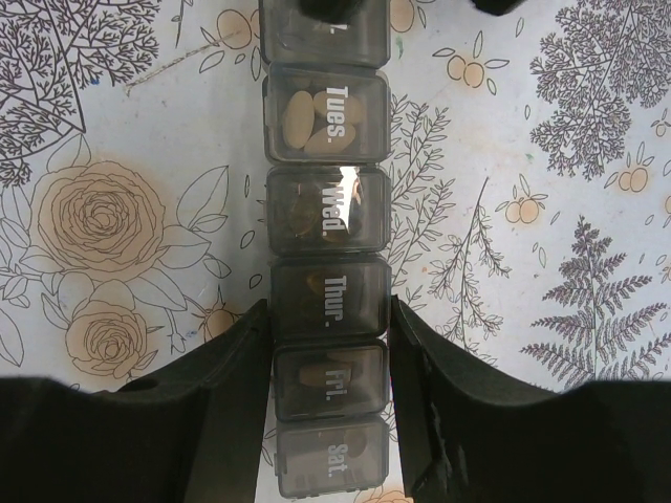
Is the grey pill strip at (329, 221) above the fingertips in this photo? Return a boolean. true
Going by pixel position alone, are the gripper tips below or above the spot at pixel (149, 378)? above
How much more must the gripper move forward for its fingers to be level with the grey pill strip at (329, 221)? 0.9 centimeters
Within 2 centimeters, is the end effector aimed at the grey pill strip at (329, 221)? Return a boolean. false
